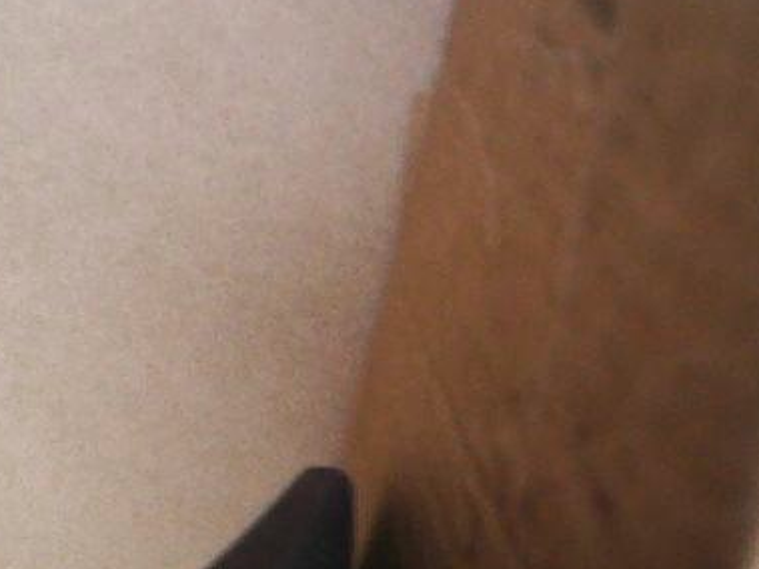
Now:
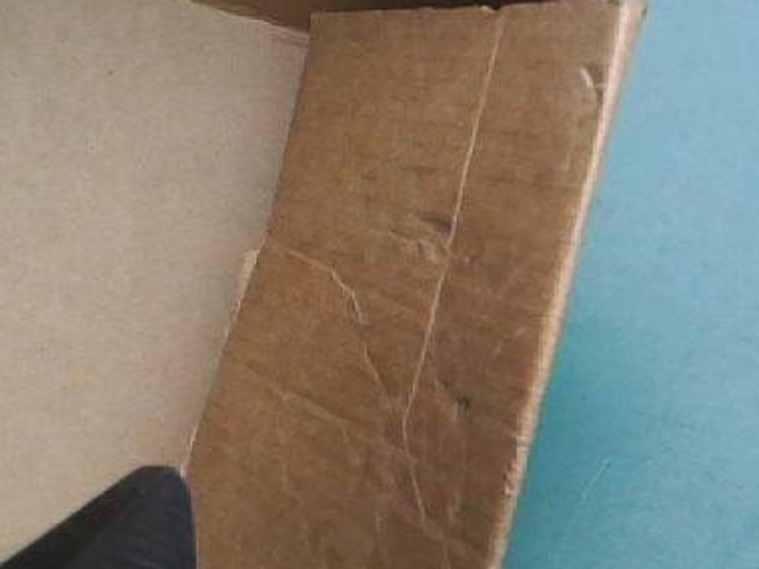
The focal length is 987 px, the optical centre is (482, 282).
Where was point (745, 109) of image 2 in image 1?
out of view
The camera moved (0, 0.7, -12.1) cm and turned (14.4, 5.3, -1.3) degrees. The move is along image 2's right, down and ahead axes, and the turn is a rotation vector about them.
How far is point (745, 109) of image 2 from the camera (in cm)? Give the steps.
Match in image 1: out of view, so can't triangulate
Estimated depth ≈ 27.4 cm
